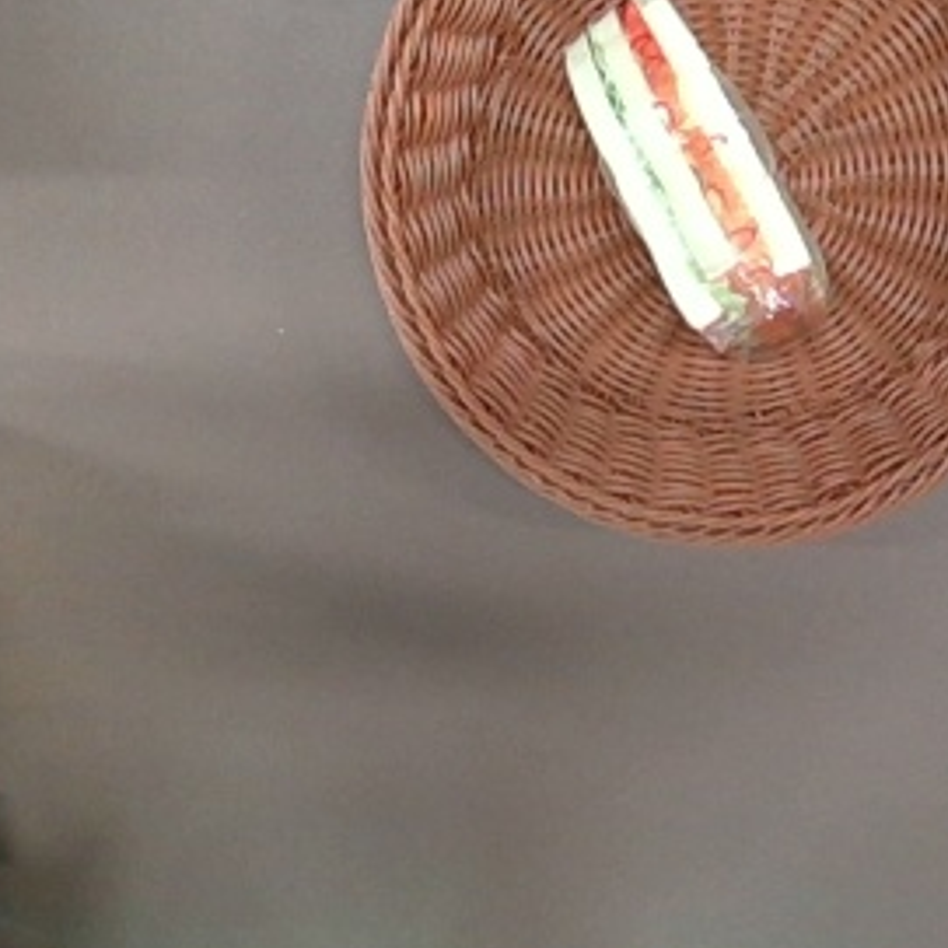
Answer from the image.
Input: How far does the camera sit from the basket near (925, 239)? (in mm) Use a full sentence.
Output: The basket near (925, 239) appears at a camera distance of 569 millimetres.
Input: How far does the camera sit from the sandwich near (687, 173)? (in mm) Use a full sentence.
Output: The sandwich near (687, 173) appears at a camera distance of 489 millimetres.
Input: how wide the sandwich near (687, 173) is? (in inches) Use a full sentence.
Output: To fit around the sandwich near (687, 173), the fingers should spread 2.1 inches.
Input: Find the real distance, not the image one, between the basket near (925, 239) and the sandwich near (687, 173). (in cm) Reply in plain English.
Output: Straight-line distance, the basket near (925, 239) to the sandwich near (687, 173): 13.3 centimetres.
